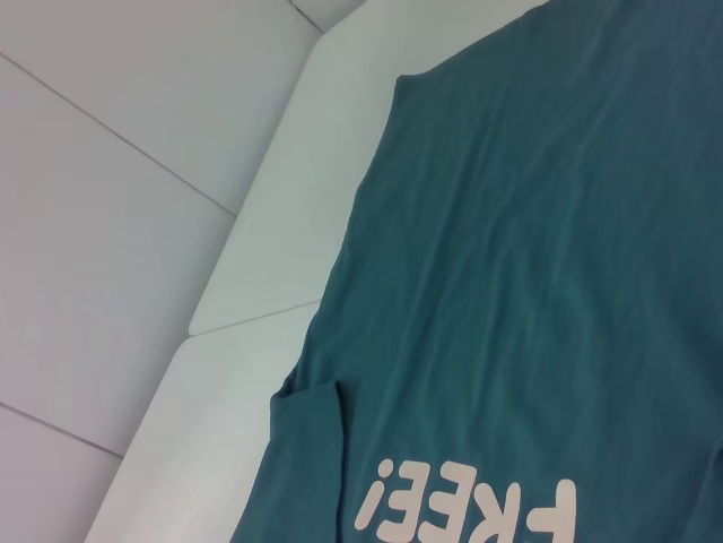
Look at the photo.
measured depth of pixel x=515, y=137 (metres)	0.581
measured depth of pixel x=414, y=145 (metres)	0.711
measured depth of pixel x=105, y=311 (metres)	0.927
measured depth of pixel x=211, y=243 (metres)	1.038
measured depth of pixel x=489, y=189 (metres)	0.571
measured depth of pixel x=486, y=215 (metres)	0.556
